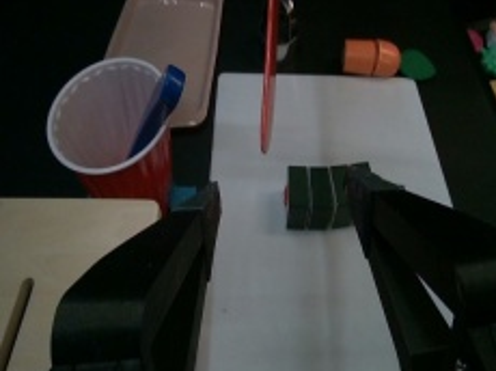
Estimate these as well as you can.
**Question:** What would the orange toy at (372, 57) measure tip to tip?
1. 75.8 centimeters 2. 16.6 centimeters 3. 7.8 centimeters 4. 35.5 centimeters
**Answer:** 3.

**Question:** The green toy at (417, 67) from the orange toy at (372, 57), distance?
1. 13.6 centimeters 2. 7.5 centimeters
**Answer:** 2.

